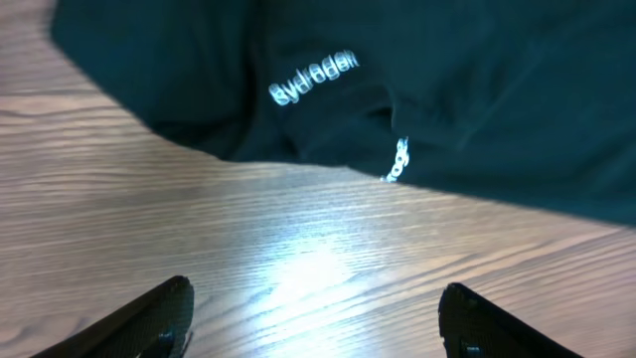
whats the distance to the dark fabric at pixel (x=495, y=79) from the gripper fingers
The Euclidean distance from the gripper fingertips to the dark fabric at pixel (x=495, y=79) is 8.6 in.

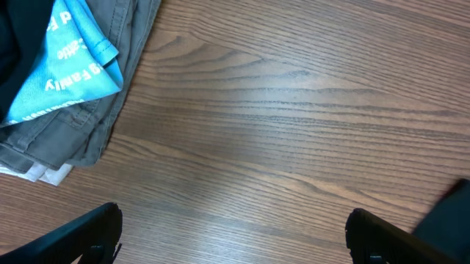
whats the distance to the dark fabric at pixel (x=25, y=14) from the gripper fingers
The Euclidean distance from the gripper fingertips to the dark fabric at pixel (x=25, y=14) is 7.9 in.

